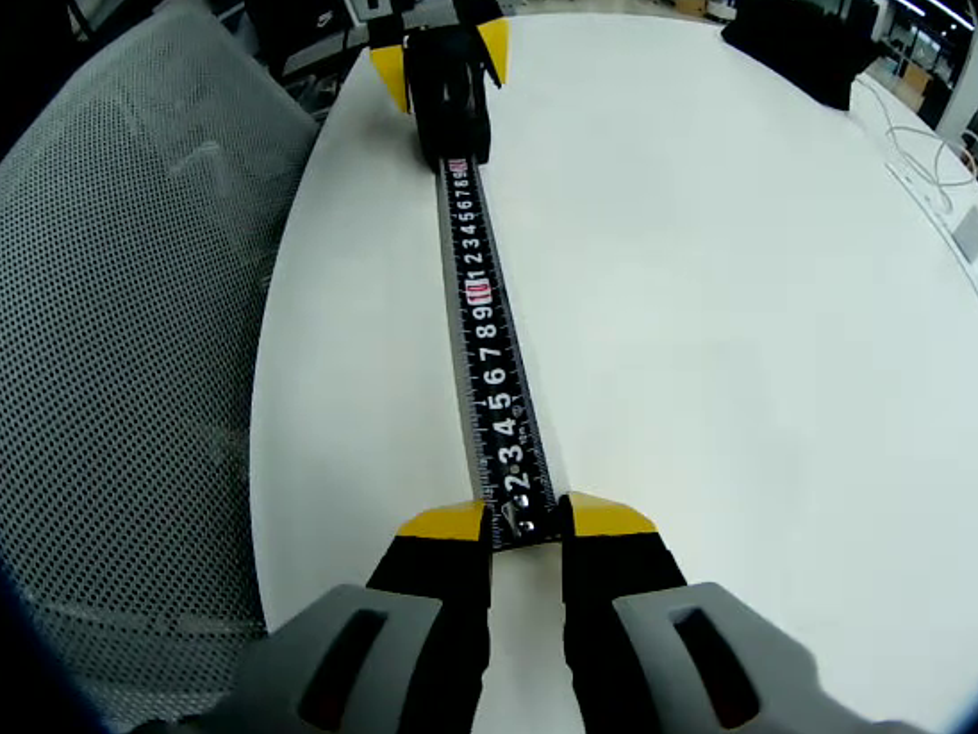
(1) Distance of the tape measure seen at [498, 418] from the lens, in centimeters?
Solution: 13.3
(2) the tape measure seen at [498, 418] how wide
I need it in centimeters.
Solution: 2.6
